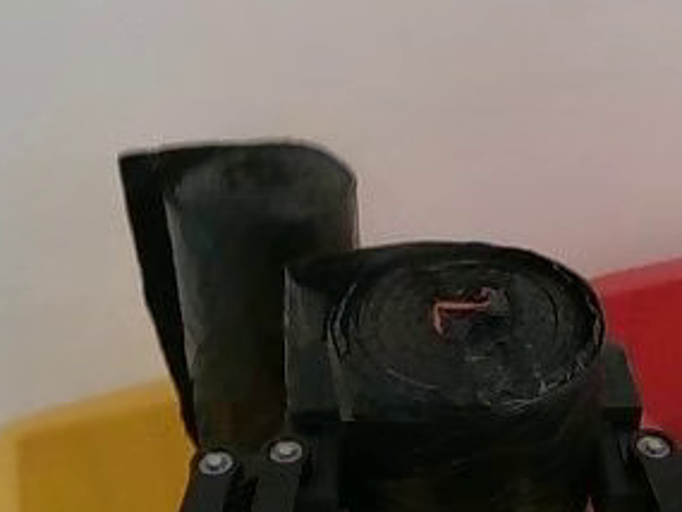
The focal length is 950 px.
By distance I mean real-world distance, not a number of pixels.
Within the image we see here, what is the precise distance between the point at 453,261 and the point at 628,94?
30.9 centimetres

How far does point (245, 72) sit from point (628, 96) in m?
0.183

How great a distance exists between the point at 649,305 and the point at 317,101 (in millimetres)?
172

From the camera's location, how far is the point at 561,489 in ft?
0.489

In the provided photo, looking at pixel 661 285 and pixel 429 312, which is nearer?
pixel 429 312

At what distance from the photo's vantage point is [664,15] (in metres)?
0.429

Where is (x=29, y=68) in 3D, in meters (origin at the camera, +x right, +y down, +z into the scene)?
(-0.115, -0.070, 0.369)

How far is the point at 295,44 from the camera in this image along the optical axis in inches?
15.46

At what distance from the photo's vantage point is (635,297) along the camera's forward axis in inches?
16.06

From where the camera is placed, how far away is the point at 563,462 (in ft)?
0.482

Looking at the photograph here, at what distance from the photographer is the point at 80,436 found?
1.161 feet

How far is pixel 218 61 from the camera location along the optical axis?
1.271 feet

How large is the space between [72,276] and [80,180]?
43 mm

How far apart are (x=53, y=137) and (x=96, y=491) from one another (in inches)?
5.42

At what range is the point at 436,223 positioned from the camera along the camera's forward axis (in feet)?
1.464

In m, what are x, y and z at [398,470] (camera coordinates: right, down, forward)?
(0.009, 0.034, 0.148)

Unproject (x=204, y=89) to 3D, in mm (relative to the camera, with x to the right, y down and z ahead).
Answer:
(-54, -67, 391)

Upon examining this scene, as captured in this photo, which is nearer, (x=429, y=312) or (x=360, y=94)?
(x=429, y=312)

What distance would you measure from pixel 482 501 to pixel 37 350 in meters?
0.314

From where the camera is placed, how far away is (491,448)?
0.471 ft
